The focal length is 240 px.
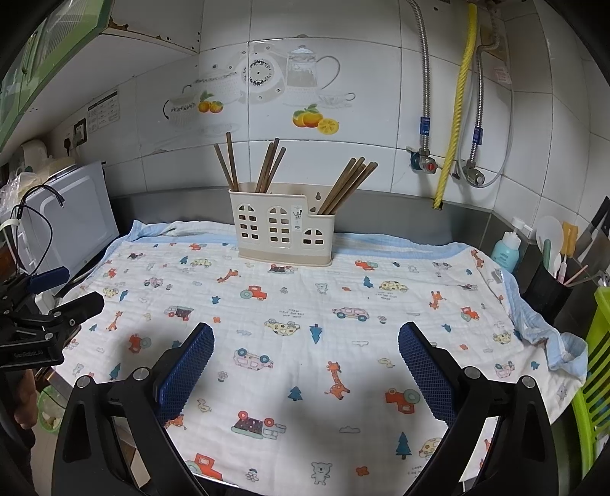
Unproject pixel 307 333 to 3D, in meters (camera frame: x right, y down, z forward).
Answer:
(0.004, 0.103, 0.317)

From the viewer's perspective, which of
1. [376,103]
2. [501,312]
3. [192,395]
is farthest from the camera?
[376,103]

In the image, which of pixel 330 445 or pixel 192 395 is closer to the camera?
pixel 330 445

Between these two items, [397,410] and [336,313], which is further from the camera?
[336,313]

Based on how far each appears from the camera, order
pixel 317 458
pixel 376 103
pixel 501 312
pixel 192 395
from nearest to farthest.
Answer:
pixel 317 458 < pixel 192 395 < pixel 501 312 < pixel 376 103

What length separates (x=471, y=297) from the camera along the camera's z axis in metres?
0.368

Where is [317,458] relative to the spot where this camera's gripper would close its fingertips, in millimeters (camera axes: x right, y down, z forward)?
(12, 164, 45)

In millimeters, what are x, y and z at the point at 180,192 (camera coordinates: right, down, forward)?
(-315, -169, 520)

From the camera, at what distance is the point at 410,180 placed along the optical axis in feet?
1.608

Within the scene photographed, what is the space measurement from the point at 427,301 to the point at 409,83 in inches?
17.89

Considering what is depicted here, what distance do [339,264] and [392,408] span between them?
0.959ft

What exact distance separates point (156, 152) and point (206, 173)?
6.66 inches

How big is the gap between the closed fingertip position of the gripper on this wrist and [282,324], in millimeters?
213

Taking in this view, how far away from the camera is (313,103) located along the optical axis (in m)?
0.417

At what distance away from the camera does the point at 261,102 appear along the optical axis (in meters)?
0.421

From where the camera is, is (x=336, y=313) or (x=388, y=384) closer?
(x=388, y=384)

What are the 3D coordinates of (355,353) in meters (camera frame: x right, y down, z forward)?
(0.068, 0.124, 0.290)

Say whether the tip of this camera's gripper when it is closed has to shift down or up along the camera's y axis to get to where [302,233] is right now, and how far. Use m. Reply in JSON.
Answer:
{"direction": "up", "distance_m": 0.083}

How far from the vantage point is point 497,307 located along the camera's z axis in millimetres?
339

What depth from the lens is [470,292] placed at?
38.1 centimetres

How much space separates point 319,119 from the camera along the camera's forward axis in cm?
43.8

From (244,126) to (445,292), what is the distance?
0.542m

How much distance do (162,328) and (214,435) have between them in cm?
19.1

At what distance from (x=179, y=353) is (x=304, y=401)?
0.205 metres

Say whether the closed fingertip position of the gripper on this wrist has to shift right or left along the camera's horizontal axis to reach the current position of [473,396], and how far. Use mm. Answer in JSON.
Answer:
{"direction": "right", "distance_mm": 51}

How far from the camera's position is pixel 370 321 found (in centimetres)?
33.6

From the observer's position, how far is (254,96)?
1.353 feet
